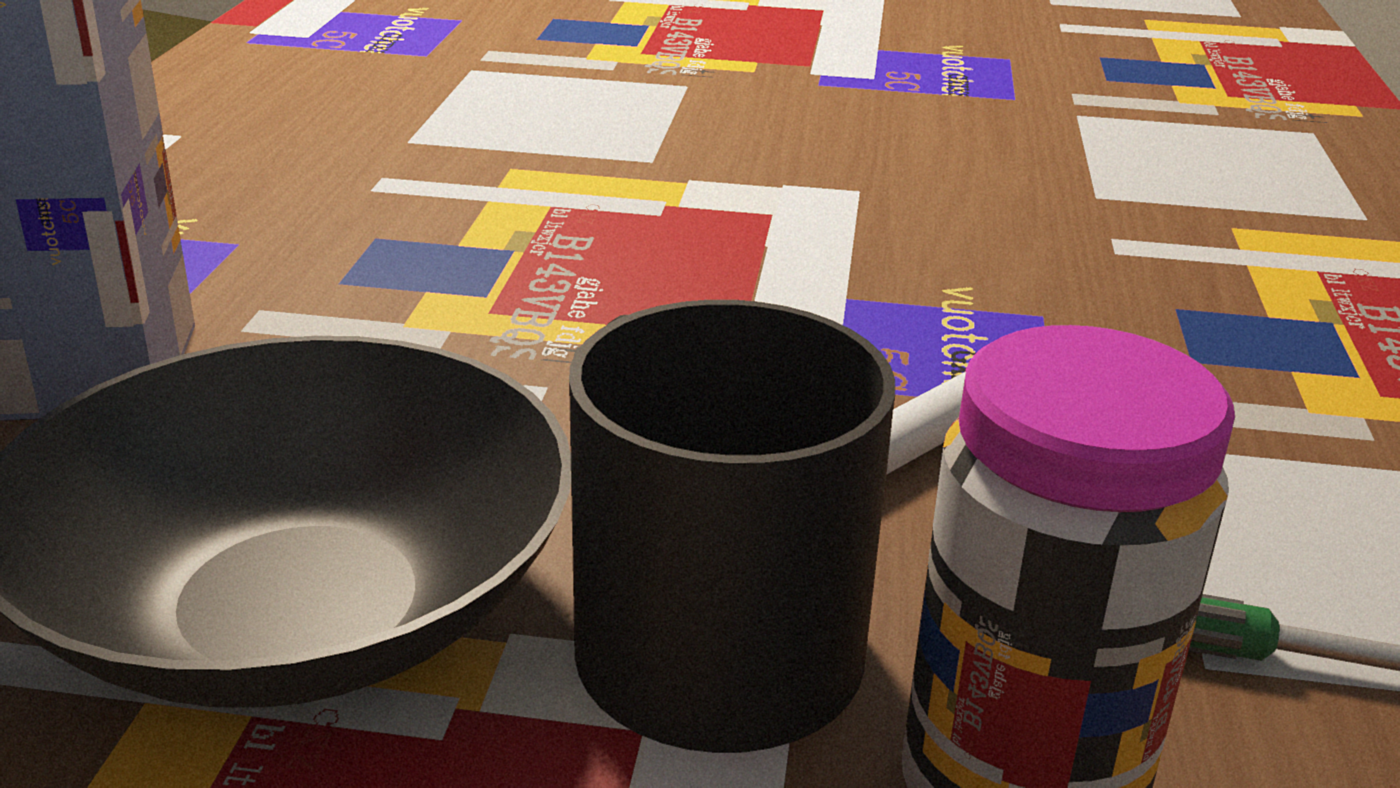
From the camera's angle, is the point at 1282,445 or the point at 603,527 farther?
the point at 1282,445

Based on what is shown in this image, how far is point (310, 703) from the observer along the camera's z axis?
389 millimetres

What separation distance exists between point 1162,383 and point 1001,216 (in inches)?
15.14

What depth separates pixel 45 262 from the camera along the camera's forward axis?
477 millimetres

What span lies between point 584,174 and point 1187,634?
1.493 feet

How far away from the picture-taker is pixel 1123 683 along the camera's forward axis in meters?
0.313

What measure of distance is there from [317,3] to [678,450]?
2.339ft

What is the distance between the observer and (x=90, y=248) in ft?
1.562

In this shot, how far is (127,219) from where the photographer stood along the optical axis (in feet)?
1.566

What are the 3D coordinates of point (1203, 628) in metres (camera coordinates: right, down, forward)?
(0.141, 0.066, 0.409)

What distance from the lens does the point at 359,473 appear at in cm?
46.3

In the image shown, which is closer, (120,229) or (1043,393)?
(1043,393)

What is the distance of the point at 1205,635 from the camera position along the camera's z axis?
40.8 centimetres

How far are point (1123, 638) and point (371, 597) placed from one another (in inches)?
8.57

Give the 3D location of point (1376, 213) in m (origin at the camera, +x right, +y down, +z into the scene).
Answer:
(0.324, -0.086, 0.699)

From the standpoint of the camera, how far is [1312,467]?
0.504 meters

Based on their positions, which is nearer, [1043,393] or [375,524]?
[1043,393]
